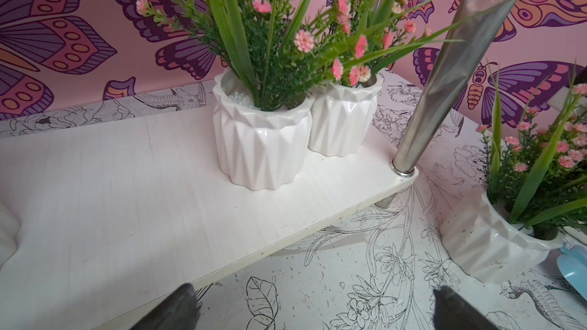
**Question:** What's the hand-relative offset to the white pot at pixel (262,140)? Answer in a sentence.
**Answer:** Shift 4.3 cm left, 1.7 cm up and 11.6 cm forward.

**Question:** Determine whether the blue scoop is positioned to the right of the gripper in the frame. Yes or no?
**Answer:** Yes.

**Question:** Distance from the jaw tips to the blue scoop along the approach axis? Tell me briefly.
**Answer:** 14.0 cm.

